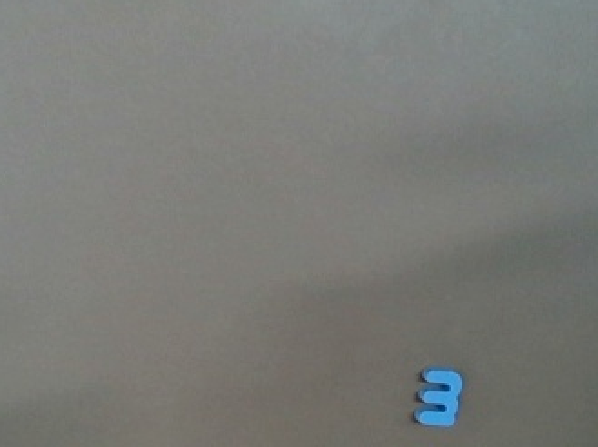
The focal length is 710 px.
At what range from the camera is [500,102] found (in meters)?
0.439

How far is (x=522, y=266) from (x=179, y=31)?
0.836 feet

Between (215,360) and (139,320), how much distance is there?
2.10 inches

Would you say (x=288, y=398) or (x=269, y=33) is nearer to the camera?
(x=269, y=33)

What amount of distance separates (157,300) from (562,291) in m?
0.257

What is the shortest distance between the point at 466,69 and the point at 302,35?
0.100 m

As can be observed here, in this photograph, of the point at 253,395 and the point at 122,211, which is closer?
the point at 122,211

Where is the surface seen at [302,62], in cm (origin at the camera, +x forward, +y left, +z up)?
(41.4, -0.1, 9.3)

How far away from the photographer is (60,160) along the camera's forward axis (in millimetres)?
397

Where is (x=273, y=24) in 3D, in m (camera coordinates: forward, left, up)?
(0.408, 0.015, 0.114)

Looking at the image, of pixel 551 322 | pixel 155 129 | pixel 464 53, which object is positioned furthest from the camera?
pixel 551 322

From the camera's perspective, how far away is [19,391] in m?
0.412

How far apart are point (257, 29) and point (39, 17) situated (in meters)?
0.122

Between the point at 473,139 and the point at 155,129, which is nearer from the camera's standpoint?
the point at 155,129

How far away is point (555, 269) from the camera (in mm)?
461

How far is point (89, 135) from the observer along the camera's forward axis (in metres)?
0.398

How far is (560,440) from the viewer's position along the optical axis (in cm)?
48.0

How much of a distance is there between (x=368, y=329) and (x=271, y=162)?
0.397 feet

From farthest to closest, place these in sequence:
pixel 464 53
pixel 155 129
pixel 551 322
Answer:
pixel 551 322 > pixel 464 53 > pixel 155 129

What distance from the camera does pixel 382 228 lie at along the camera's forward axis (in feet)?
1.433

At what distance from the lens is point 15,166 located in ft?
1.287

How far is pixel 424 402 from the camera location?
1.506 feet

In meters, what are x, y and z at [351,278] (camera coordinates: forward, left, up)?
(0.438, -0.031, -0.034)
